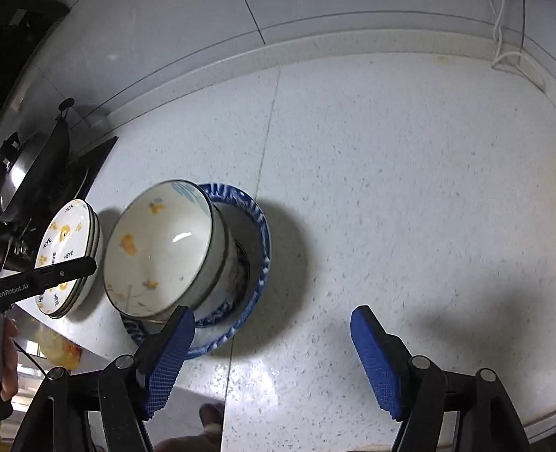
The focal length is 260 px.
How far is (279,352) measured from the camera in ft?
0.62

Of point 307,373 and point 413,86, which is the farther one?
point 413,86

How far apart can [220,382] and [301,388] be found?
0.07 meters

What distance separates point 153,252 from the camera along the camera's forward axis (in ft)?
0.76

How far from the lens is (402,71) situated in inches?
12.70

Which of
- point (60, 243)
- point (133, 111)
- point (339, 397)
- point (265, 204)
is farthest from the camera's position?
point (133, 111)

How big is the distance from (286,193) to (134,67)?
20.42 inches

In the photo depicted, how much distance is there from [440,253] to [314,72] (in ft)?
1.16

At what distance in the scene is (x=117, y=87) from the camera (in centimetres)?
49.6

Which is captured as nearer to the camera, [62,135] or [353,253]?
[353,253]

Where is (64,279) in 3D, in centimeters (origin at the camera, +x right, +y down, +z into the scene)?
(-19.2, 4.5, 16.9)

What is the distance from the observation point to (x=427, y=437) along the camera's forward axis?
40mm

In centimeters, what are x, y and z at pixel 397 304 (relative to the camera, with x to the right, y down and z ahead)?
(9.4, 6.0, 17.9)

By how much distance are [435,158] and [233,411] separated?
1.022 ft

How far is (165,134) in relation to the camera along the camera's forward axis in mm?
440

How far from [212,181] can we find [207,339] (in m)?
0.19

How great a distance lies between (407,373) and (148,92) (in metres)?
0.67

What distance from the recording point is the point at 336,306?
19.5 cm

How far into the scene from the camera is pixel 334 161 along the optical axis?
27.1 cm

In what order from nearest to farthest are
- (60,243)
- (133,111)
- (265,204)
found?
(265,204), (60,243), (133,111)

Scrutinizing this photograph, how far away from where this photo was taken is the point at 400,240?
205 mm

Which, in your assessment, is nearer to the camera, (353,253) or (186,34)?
(353,253)

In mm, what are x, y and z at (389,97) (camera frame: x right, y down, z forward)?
(153, -179, 299)
